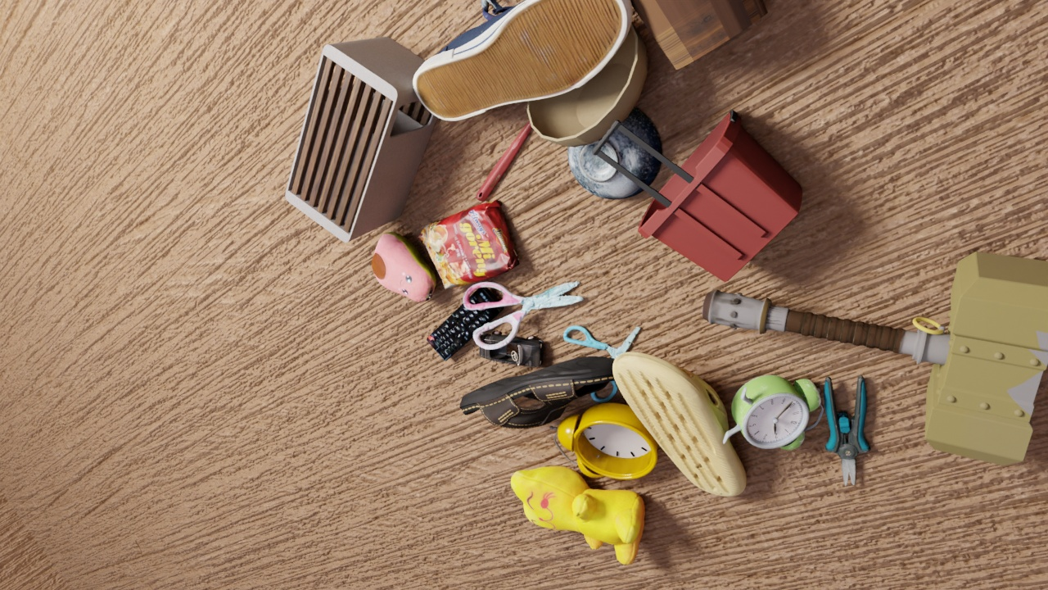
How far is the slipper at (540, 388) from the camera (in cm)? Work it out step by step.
Opposite edges: (463, 412), (611, 370)
True size across the view ≈ 20.9 cm
Size in pixels = √((611 - 463)² + (412 - 370)²) = 154 px
Focal length ≈ 750 px
Depth = focal length × true size / size in pixels = 750 × 20.9 / 154 = 101.8 cm
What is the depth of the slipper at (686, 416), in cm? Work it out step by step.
Opposite edges: (627, 352), (738, 495)
True size across the view ≈ 22.5 cm
Size in pixels = √((738 - 627)² + (495 - 352)²) = 181 px
Depth = focal length × true size / size in pixels = 750 × 22.5 / 181 = 93.2 cm
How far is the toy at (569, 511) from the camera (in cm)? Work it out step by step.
Opposite edges: (512, 475), (642, 535)
True size across the view ≈ 20.3 cm
Size in pixels = √((642 - 512)² + (535 - 475)²) = 143 px
Depth = focal length × true size / size in pixels = 750 × 20.3 / 143 = 106.5 cm
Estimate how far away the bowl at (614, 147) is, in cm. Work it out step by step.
Opposite edges: (579, 184), (660, 136)
True size across the view ≈ 10.9 cm
Size in pixels = √((660 - 579)² + (184 - 136)²) = 94 px
Depth = focal length × true size / size in pixels = 750 × 10.9 / 94 = 87.0 cm
